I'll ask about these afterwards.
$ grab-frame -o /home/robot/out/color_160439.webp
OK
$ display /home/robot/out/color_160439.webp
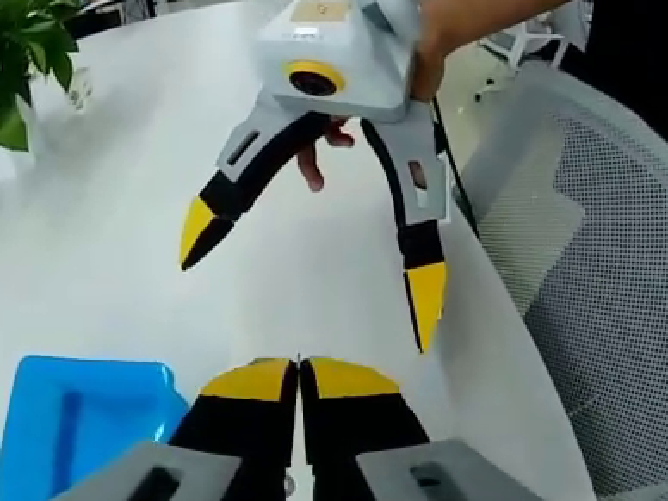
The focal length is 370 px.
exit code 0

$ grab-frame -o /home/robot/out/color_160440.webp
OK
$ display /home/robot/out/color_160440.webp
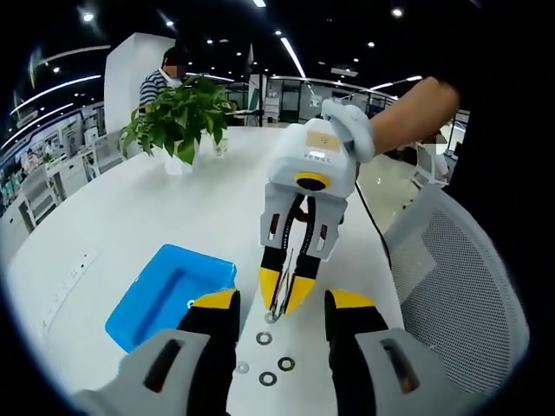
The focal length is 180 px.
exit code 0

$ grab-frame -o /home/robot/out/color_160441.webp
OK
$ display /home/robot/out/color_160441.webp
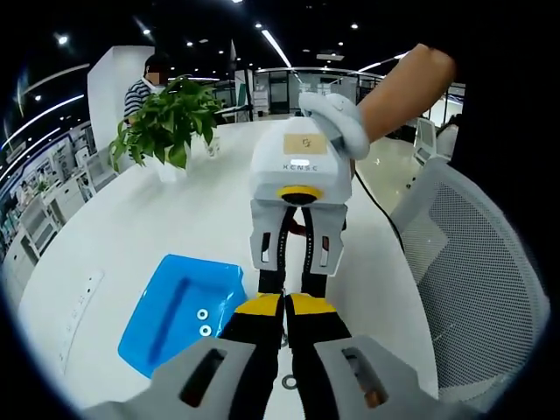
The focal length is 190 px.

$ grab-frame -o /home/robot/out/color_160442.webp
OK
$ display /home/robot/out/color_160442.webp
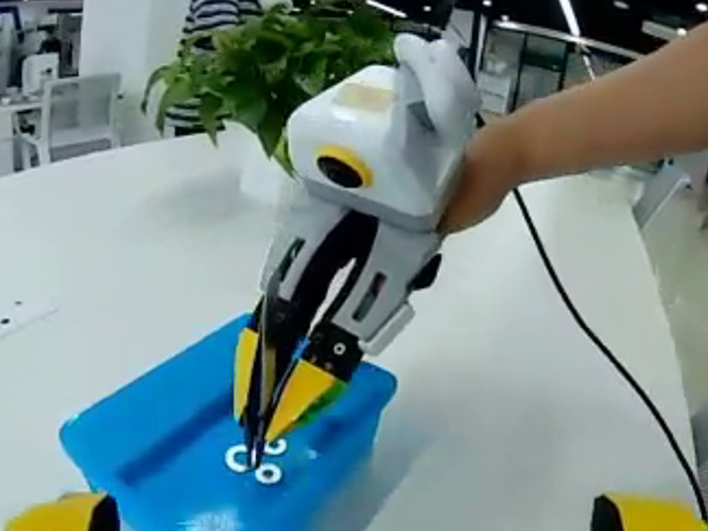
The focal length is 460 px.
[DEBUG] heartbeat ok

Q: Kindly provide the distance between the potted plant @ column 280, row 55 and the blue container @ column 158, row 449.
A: 517 mm
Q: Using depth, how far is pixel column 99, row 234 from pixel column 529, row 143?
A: 524 mm
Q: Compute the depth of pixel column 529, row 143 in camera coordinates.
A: 258 mm
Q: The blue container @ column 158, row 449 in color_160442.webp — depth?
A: 252 mm
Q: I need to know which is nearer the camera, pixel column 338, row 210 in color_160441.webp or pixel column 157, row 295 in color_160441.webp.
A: pixel column 338, row 210 in color_160441.webp
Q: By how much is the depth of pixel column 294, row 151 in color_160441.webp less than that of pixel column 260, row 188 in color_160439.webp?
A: 123 mm
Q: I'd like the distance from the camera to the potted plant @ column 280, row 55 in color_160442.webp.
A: 580 mm
